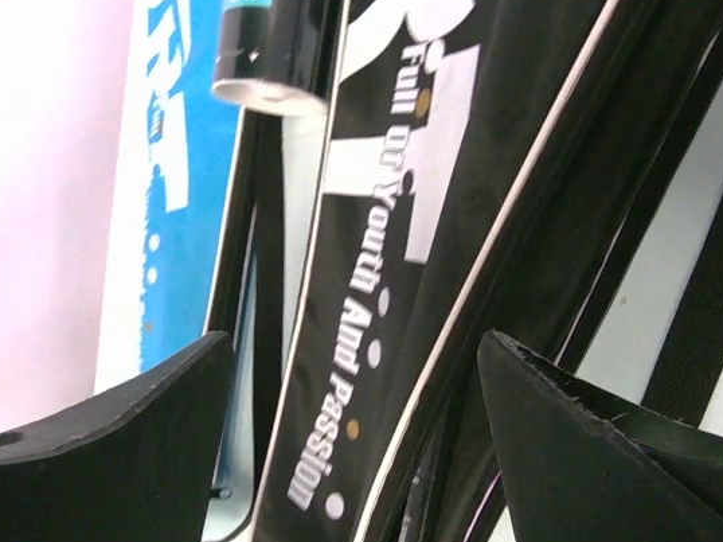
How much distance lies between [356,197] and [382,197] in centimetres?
1.8

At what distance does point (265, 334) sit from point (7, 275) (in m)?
0.39

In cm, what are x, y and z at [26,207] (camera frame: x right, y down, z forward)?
(-35.4, -6.7, 55.2)

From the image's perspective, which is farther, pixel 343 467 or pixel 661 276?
pixel 343 467

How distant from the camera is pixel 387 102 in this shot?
0.23 meters

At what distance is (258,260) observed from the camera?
32.9 centimetres

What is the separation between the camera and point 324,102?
27.4 cm

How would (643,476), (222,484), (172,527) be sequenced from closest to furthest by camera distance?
(643,476) → (172,527) → (222,484)

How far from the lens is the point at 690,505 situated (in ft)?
0.18

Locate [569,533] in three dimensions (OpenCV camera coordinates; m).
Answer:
(0.035, 0.044, 0.088)

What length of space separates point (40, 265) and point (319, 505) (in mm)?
468

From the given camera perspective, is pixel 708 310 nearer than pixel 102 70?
Yes

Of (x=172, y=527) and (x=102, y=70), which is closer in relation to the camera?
(x=172, y=527)

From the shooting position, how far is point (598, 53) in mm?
146

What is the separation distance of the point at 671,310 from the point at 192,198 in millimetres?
288

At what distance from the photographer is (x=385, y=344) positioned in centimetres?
21.8

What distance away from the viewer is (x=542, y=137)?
0.16 m

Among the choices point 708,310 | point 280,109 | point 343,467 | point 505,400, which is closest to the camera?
point 505,400

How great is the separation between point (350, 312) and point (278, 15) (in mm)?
150

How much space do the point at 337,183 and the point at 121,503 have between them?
7.41 inches

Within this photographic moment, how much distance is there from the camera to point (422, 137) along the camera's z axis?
207 mm

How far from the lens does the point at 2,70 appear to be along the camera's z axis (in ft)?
1.72

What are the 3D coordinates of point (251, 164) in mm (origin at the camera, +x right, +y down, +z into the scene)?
(-67, -65, 324)
